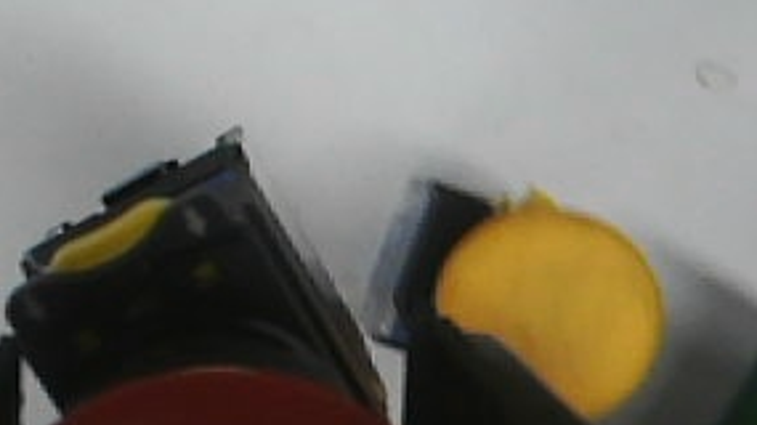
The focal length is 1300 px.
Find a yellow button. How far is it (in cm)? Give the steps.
Position in the image: (545, 280)
Endpoints: (472, 231), (654, 360)
Apparent size = sqrt((654 - 472)**2 + (360 - 231)**2) = 223 px
Real size ~ 3.7 cm
Depth = focal length * real size / apparent size = 1300 * 3.7 / 223 = 21.6 cm
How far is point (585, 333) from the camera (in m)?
0.217
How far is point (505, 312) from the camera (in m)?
0.216
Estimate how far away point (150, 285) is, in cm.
13.5
